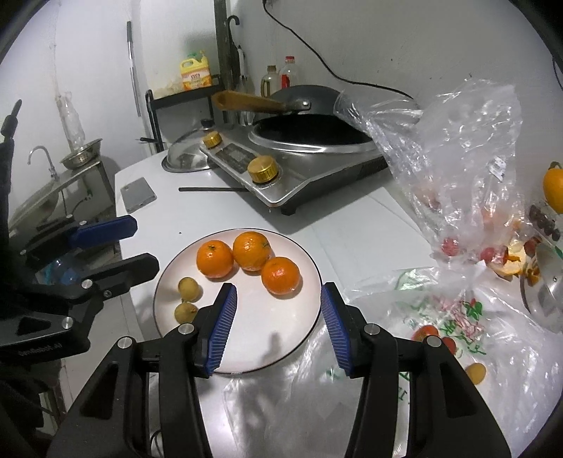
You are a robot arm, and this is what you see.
How far from the camera would you say pixel (367, 341) is? Measure in centimeters. Roughly is fine. Answer in a sentence.
From the viewpoint of this photo, pixel (367, 341) is 7 cm away.
Which has the larger distance to the camera, the wok at (316, 130) or the white plate at (288, 338)? Answer in a sentence.
Comparing the white plate at (288, 338) and the wok at (316, 130), the more distant object is the wok.
Looking at this photo, what's the depth of pixel (138, 152)? Measure in centimeters. Roughly is fine. Answer in a sentence.
Pixel (138, 152) is at a depth of 117 cm.
Depth estimate for pixel (116, 139), please. Measure in centimeters. Roughly is fine. Answer in a sentence.
The camera is separated from pixel (116, 139) by 105 cm.
Say the depth of pixel (237, 205). Measure in centimeters. Roughly is fine. Answer in a sentence.
Pixel (237, 205) lies at roughly 37 cm from the camera.
Along the viewing direction, how far away is pixel (341, 166)? Measure in centimeters. Roughly is fine. Answer in a sentence.
Pixel (341, 166) is at a depth of 30 cm.
Which one's nearer, pixel (337, 164) or pixel (125, 261)? Answer in a sentence.
Of pixel (337, 164) and pixel (125, 261), the camera is closer to pixel (125, 261).
